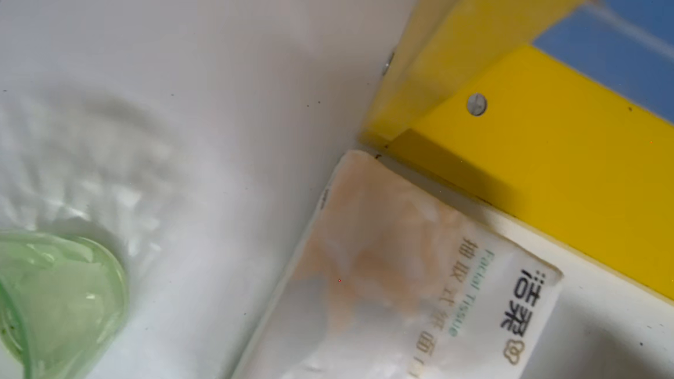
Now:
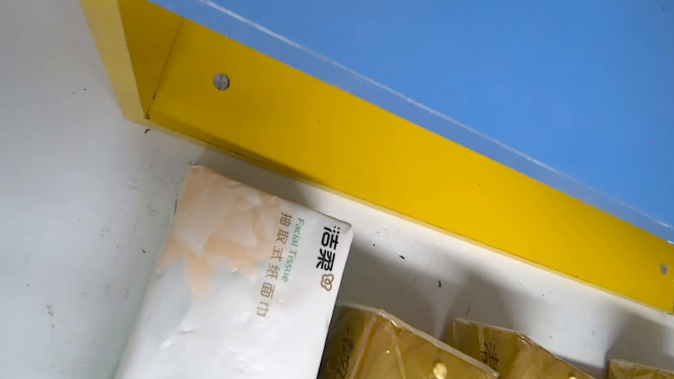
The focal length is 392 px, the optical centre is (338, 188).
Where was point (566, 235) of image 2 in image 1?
out of view
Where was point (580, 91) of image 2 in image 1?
out of view
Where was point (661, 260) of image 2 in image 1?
out of view
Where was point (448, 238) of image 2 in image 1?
out of view
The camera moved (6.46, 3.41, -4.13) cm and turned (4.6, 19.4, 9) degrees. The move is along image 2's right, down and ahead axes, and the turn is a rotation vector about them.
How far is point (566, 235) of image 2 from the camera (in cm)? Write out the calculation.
Same point in image 1: out of view, so can't triangulate
Depth ≈ 32.7 cm
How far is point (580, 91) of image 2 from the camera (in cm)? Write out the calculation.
Same point in image 1: out of view, so can't triangulate
Depth ≈ 15.6 cm
